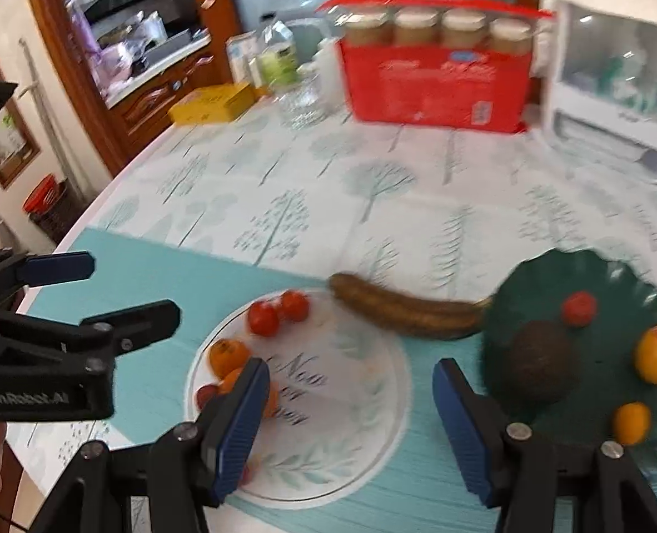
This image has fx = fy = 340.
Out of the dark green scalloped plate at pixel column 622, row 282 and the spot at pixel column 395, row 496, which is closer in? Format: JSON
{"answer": "spot at pixel column 395, row 496"}
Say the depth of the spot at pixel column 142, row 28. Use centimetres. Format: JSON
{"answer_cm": 123.6}
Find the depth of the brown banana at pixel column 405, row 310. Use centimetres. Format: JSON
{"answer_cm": 26.8}
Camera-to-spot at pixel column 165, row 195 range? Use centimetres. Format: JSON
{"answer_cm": 50.3}
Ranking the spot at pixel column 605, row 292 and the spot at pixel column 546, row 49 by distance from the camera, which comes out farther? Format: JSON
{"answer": "spot at pixel column 546, row 49"}
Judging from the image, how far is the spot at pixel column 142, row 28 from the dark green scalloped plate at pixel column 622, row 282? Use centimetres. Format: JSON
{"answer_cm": 203.8}
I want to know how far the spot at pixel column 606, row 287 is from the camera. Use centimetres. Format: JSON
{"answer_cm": 25.6}
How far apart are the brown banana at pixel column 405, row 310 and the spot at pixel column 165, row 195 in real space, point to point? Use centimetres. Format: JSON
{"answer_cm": 43.2}
